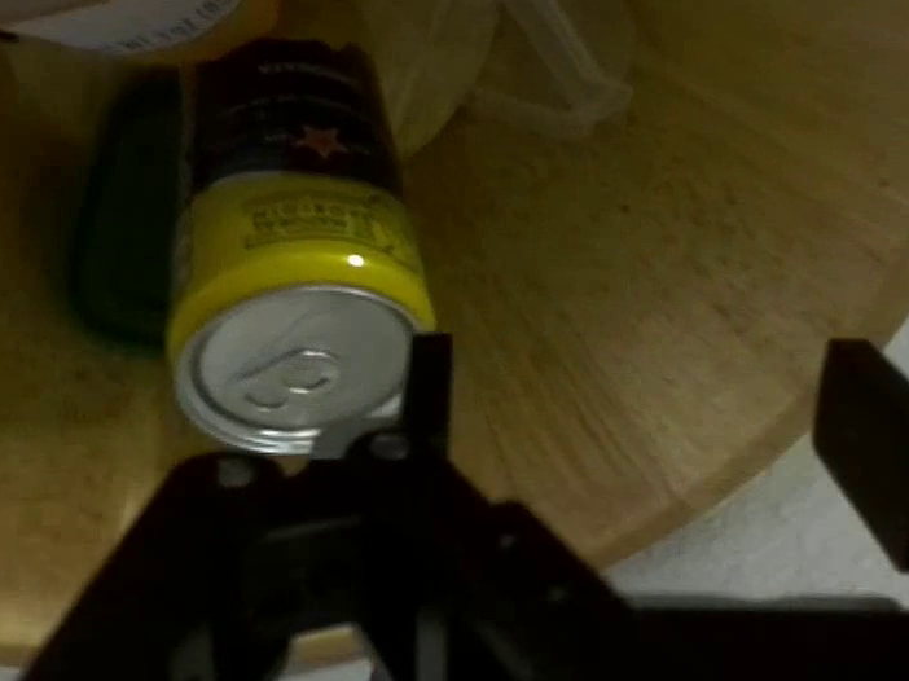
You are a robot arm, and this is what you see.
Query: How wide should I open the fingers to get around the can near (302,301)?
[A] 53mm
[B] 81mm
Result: A
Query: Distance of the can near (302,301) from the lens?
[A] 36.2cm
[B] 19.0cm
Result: B
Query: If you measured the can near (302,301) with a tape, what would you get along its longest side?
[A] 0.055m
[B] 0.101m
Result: B
